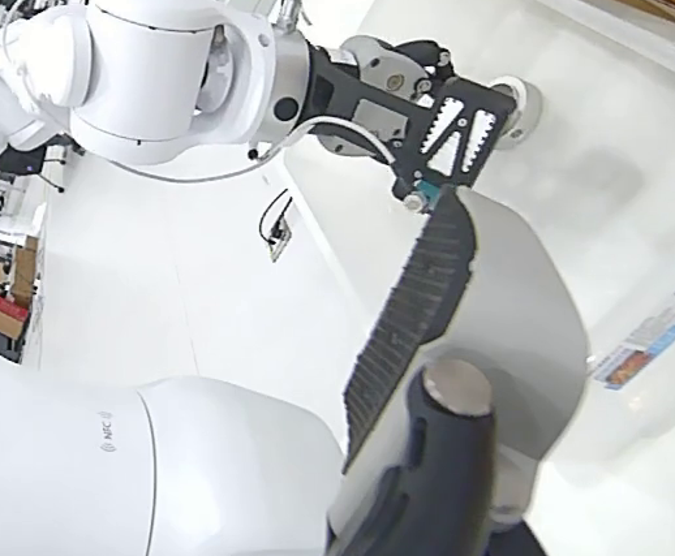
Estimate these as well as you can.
The spot at (x=443, y=130) lies at roughly 34 cm from the camera.
A straight line from the spot at (x=172, y=224) to the spot at (x=362, y=249) would be 264 cm long.
The spot at (x=656, y=67) is at a depth of 41 cm.
Measured from the camera, the spot at (x=134, y=208) is 356 cm away.
Looking at the spot at (x=542, y=65) and the spot at (x=172, y=224), what sits nearer the lens is the spot at (x=542, y=65).
Depth comparison of the spot at (x=362, y=249) and the spot at (x=94, y=78): the farther is the spot at (x=362, y=249).
The distance from the spot at (x=134, y=208) to the spot at (x=542, y=65) is 337 cm.
Measured in 3D, the distance from the spot at (x=656, y=67) to the spot at (x=443, y=130) is 15 cm.
